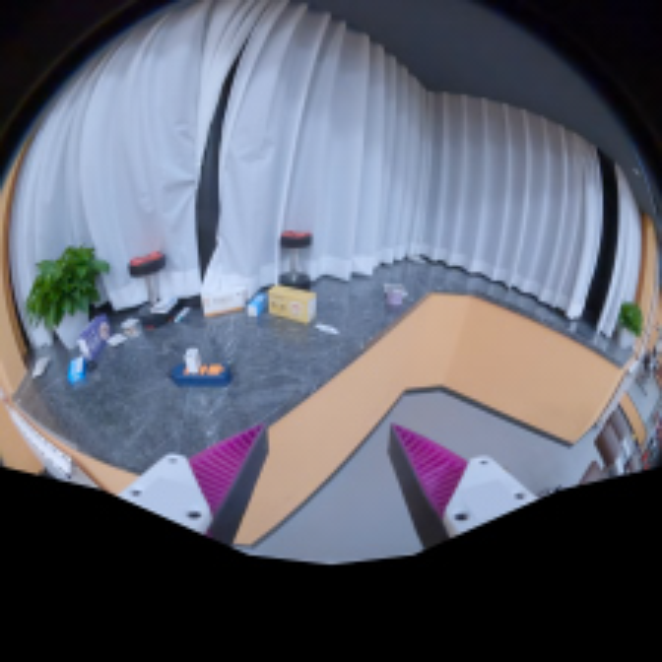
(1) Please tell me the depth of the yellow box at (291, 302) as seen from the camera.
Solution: Approx. 93.5 cm.
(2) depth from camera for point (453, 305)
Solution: Approx. 153.3 cm.
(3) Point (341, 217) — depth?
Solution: Approx. 119.7 cm.
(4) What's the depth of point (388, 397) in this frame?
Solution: Approx. 152.8 cm.
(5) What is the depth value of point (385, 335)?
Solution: Approx. 102.3 cm.
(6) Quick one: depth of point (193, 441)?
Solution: Approx. 46.8 cm.
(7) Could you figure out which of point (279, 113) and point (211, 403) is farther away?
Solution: Point (279, 113).
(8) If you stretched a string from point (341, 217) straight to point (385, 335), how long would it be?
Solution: Approx. 62.8 cm.
